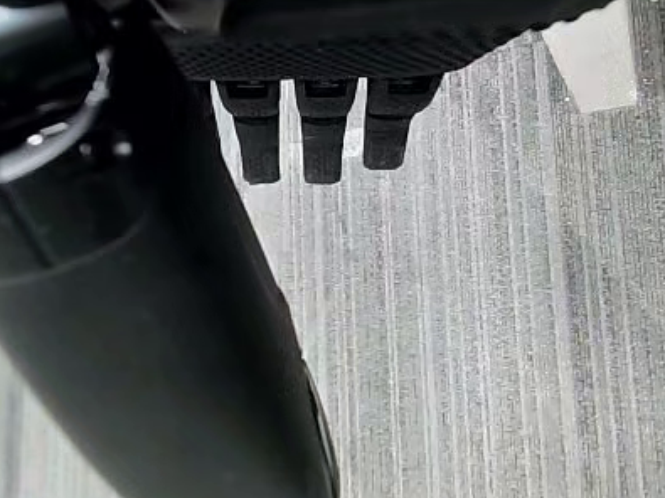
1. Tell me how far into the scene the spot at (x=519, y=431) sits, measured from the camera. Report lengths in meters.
Around 0.621 m.
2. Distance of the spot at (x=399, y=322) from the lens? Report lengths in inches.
27.6 in or so.
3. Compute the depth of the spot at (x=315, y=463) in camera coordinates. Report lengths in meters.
Roughly 0.080 m.
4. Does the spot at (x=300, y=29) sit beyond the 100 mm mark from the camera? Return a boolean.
False
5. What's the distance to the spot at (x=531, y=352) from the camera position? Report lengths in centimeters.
Maybe 61.6 cm.
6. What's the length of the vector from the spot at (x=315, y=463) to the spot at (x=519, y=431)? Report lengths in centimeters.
Roughly 60.7 cm in a straight line.
